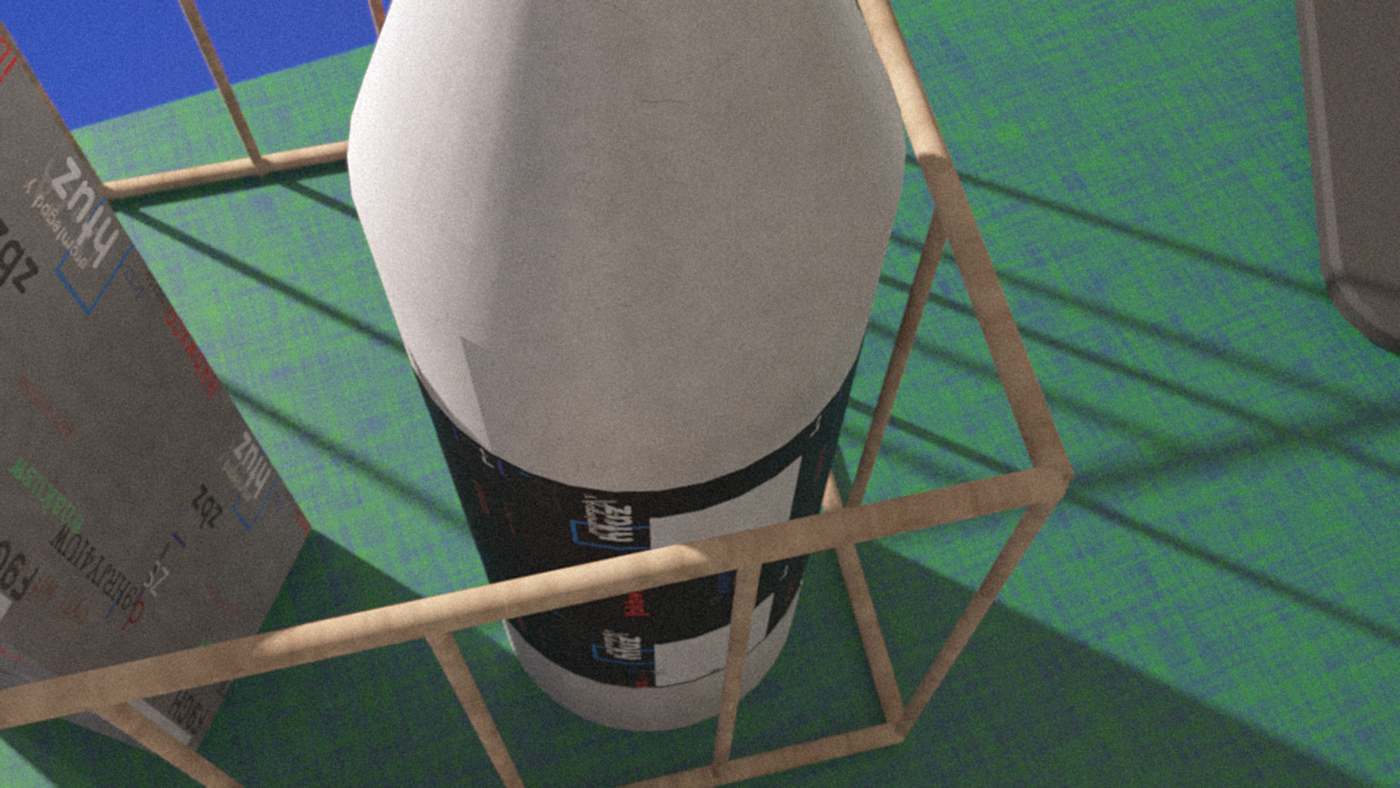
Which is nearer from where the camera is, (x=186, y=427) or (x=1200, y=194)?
(x=186, y=427)

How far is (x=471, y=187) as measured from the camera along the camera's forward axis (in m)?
0.16

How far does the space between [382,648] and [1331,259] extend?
283mm

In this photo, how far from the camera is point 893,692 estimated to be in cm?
33.7

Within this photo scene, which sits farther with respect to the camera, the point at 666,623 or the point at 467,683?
the point at 666,623

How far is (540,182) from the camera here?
0.15m

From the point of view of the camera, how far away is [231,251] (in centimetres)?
39.8

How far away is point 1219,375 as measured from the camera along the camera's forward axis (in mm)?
385

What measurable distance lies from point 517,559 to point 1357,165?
11.55 inches

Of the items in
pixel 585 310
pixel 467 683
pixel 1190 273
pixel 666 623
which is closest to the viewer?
pixel 585 310

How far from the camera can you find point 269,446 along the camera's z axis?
370mm

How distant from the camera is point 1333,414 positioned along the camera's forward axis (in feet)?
1.25

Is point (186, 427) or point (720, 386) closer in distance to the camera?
point (720, 386)

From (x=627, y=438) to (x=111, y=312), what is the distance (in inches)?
4.26

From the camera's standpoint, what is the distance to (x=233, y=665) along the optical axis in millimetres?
182

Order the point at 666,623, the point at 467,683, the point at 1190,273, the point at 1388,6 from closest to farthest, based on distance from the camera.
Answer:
1. the point at 467,683
2. the point at 666,623
3. the point at 1190,273
4. the point at 1388,6

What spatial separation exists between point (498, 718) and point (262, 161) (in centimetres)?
18.1

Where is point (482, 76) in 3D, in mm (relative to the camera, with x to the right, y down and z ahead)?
(-24, -35, 150)

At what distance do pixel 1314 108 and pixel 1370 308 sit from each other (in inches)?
2.83

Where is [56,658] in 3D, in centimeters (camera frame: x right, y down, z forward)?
(-12.0, 4.9, 25.8)

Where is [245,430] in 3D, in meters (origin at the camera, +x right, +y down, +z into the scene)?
(-0.100, 0.008, 0.304)

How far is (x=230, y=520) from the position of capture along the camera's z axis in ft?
1.02

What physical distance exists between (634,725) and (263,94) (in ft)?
0.75
